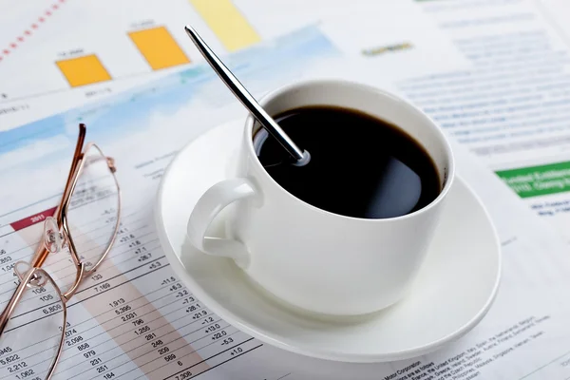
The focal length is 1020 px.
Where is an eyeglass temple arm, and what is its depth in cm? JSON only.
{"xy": [71, 178], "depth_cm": 46.2}
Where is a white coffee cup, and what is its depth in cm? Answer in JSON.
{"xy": [316, 234], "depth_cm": 39.7}
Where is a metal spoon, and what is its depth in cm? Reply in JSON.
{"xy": [248, 100], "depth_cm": 42.0}
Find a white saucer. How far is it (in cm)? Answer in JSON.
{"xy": [323, 338], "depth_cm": 41.4}
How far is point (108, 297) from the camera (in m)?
0.437
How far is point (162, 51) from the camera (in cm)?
55.9
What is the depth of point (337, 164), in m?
0.434
